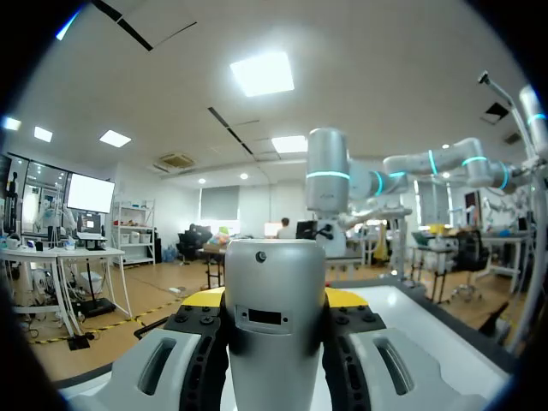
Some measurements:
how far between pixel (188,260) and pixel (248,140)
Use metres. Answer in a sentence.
As the crow flies, pixel (188,260) to pixel (248,140) is 3.90 metres.
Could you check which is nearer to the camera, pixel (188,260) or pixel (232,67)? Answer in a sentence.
Pixel (188,260) and pixel (232,67) differ in depth, and the closer of them is pixel (232,67).
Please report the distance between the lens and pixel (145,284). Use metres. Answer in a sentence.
The depth at pixel (145,284) is 2.27 metres.
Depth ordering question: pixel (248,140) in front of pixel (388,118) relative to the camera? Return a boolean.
false
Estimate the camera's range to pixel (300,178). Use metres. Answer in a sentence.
The camera sees pixel (300,178) at a depth of 5.16 metres.
